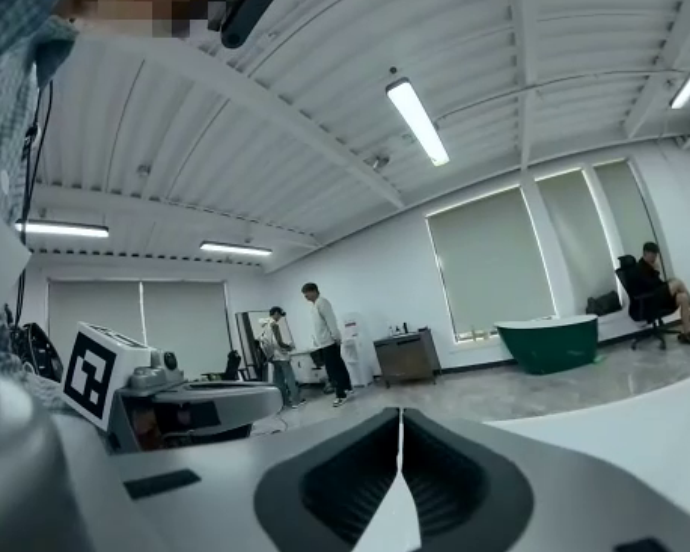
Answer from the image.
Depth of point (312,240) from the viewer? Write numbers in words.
four hundred nineteen centimetres
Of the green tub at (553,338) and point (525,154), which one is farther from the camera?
point (525,154)
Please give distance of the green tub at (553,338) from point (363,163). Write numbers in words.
two hundred ninety-one centimetres
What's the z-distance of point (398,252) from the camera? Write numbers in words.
three hundred fifty-five centimetres
